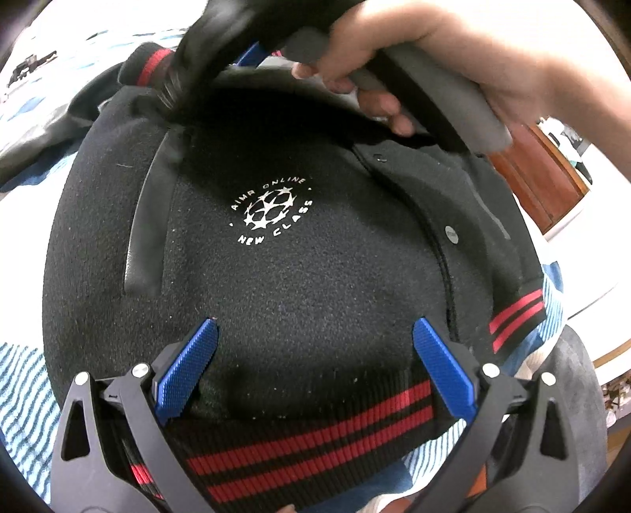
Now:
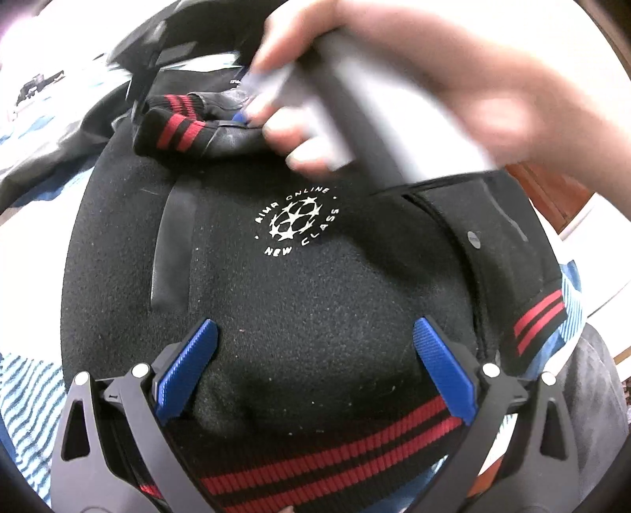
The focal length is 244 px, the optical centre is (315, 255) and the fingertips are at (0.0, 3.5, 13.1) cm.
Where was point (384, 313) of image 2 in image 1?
[351, 304]
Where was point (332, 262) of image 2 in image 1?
[301, 254]
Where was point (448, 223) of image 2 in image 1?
[426, 216]
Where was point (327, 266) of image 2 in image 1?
[296, 258]
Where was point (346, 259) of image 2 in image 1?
[314, 252]
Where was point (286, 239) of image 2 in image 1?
[259, 228]
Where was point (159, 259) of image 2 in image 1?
[135, 240]
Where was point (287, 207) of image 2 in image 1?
[263, 195]
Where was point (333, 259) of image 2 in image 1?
[301, 251]
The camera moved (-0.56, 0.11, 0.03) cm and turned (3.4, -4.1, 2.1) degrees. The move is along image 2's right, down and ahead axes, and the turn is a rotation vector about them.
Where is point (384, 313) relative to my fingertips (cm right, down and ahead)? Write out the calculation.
Match in image 1: (351, 304)
Lens distortion: small
Without the rotation = (351, 304) rotated by (-3.4, 4.1, -2.1) degrees = (372, 318)
Disparity in x = 372 - 384 = -12 px
Pixels from centre = 372 - 315 = 57 px
Depth = (focal length · move right - pixels from centre · move ahead) / disparity = (244 · (-0.56) - 57 · 0.03) / (-12) = (-136.64 - 1.71) / (-12) = -138.35 / (-12) = 11.5 cm
Right of the camera ≈ 3.5 cm
Down from the camera ≈ 2.9 cm
From the fingertips = (right, down, depth) - fingertips = (3.5, 2.9, 11.5) - (0.0, 3.5, 13.1) = (3.5, -0.6, -1.6) cm
If I closed now, would that point be between the fingertips? maybe
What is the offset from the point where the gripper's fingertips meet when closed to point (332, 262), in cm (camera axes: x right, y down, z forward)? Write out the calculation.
Match in image 1: (301, 254)
Lens distortion: too large to triangulate
Estimated depth ≈ 12.7 cm
Right of the camera = (x - centre x) · depth / focal length = (332 - 315) · 12.7 / 244 = 0.9 cm
Down from the camera = (y - centre y) · depth / focal length = (262 - 255) · 12.7 / 244 = 0.4 cm
From the fingertips = (right, down, depth) - fingertips = (0.9, 0.4, 12.7) - (0.0, 3.5, 13.1) = (0.9, -3.1, -0.4) cm
If I closed now, would that point be between the fingertips? no
